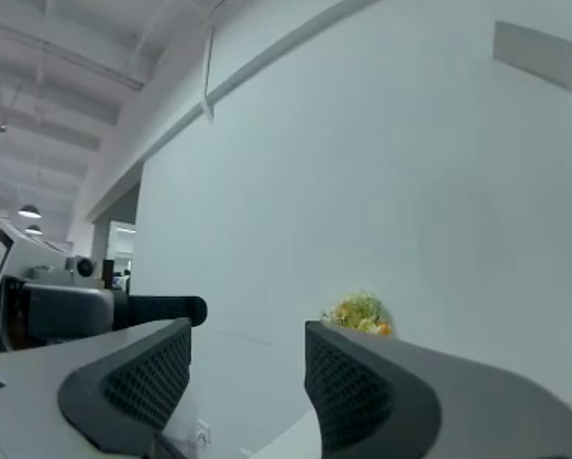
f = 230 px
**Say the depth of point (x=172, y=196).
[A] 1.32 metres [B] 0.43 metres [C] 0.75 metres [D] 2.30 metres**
[A] 1.32 metres

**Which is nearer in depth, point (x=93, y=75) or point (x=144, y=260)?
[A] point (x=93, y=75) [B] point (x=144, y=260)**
[B] point (x=144, y=260)

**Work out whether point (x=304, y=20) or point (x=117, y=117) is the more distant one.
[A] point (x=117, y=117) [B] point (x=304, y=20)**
[A] point (x=117, y=117)

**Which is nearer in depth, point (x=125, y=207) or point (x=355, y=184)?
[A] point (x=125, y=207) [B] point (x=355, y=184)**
[B] point (x=355, y=184)

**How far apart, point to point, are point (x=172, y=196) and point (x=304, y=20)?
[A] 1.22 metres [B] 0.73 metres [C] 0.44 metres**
[A] 1.22 metres

